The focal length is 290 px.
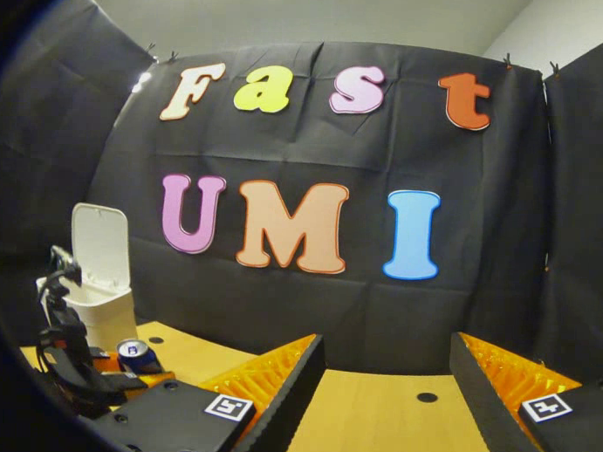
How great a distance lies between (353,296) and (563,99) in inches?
44.25

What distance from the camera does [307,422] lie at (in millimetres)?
498

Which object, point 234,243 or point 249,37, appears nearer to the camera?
point 234,243

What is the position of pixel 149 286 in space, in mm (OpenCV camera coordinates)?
(-614, 248, 982)

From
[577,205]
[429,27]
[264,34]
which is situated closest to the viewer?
[577,205]

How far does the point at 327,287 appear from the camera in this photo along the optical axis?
85.2 cm

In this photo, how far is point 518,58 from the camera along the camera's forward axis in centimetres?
110.5

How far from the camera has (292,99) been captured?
96.2 centimetres

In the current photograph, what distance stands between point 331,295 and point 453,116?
0.785 metres

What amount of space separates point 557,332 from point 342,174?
88.6 centimetres

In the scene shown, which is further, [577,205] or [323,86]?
[323,86]

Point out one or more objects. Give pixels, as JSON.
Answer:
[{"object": "can", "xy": [134, 356]}, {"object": "bin", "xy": [100, 303]}]

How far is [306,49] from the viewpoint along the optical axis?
979 mm

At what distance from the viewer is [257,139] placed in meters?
0.972

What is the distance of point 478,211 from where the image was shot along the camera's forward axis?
750 mm

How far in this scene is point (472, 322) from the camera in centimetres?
72.2

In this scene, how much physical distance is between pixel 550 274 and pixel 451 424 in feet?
2.037

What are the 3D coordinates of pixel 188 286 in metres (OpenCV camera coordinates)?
(-0.429, 0.238, 0.983)
